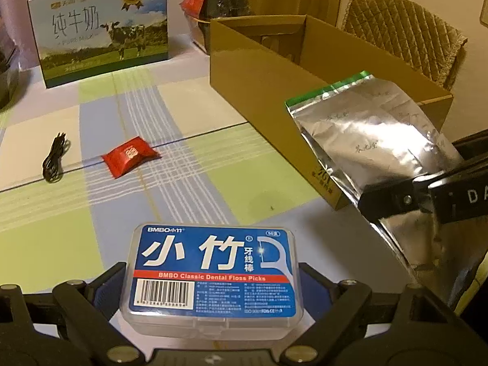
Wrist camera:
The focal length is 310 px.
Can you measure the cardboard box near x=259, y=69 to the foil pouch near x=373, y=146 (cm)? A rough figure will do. 24 cm
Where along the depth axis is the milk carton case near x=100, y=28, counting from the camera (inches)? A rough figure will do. 19 in
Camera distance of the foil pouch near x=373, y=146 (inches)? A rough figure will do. 7 in
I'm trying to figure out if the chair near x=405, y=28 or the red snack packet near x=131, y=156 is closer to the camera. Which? The red snack packet
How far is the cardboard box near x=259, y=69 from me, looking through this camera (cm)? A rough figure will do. 36 cm
